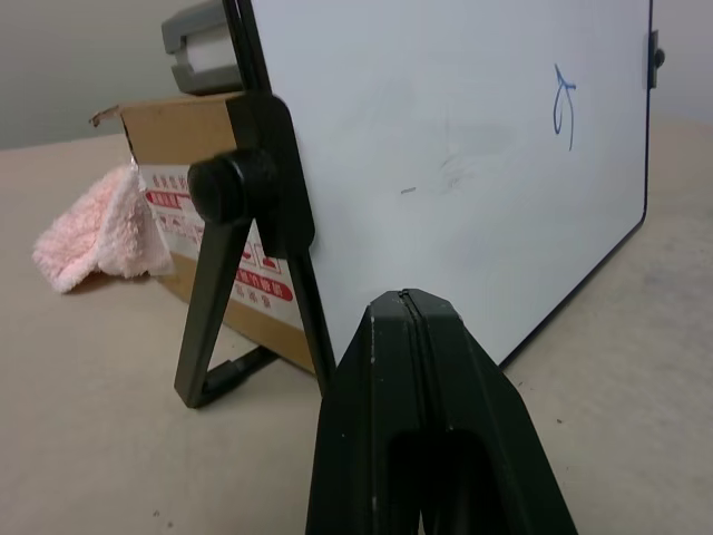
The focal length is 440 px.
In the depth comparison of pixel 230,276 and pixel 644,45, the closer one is pixel 230,276.
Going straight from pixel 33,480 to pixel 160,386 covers 0.057 m.
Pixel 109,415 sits 0.192 m from the camera.
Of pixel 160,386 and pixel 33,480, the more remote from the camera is pixel 160,386.
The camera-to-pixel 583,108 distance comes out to 0.212 m.
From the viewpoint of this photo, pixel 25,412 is 0.197 m away.
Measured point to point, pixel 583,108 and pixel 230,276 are 0.189 m apart.
